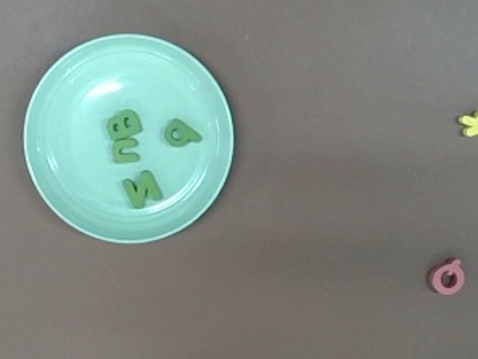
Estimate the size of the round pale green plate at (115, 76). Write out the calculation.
True size ≈ 19.9 cm
Edge pixels: (128, 34), (128, 242)
Size in pixels = 242 - 34 = 208 px
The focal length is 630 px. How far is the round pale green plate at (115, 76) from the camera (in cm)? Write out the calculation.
Depth = focal length · true size / size in pixels = 630 · 19.9 / 208 = 60.3 cm
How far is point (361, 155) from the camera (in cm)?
62.3
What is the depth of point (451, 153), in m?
0.623
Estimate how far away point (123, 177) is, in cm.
62.1
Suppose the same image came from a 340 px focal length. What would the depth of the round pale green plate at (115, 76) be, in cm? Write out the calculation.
Depth = focal length · true size / size in pixels = 340 · 19.9 / 208 = 32.5 cm
